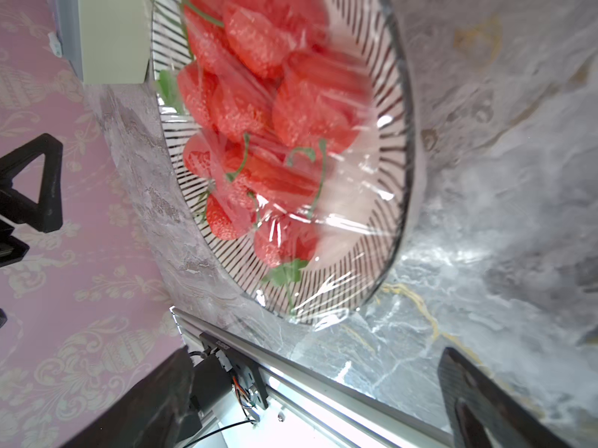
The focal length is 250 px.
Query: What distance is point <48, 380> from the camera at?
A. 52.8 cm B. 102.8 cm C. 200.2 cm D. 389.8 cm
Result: A
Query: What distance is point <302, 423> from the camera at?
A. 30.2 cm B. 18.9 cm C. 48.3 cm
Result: A
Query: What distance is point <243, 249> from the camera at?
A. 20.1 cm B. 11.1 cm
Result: A
